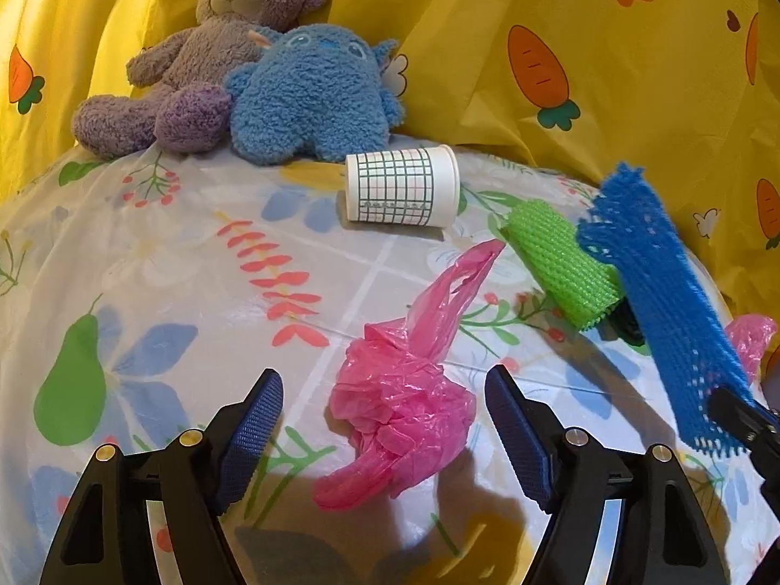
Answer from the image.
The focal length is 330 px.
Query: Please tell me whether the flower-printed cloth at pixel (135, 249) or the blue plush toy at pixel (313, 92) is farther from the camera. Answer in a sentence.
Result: Of the flower-printed cloth at pixel (135, 249) and the blue plush toy at pixel (313, 92), the more distant from the viewpoint is the blue plush toy.
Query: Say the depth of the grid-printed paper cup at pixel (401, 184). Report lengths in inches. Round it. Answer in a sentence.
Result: From where the picture was taken, the grid-printed paper cup at pixel (401, 184) is about 8 in away.
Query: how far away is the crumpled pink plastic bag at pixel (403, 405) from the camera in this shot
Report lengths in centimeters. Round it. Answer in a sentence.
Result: The crumpled pink plastic bag at pixel (403, 405) appears at a camera distance of 10 cm.
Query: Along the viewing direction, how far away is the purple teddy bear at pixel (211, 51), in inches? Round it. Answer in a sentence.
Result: Measured from the camera, the purple teddy bear at pixel (211, 51) is 12 in away.
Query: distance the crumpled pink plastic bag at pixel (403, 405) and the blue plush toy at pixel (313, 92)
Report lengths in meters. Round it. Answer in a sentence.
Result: The vector from the crumpled pink plastic bag at pixel (403, 405) to the blue plush toy at pixel (313, 92) has a length of 0.29 m.
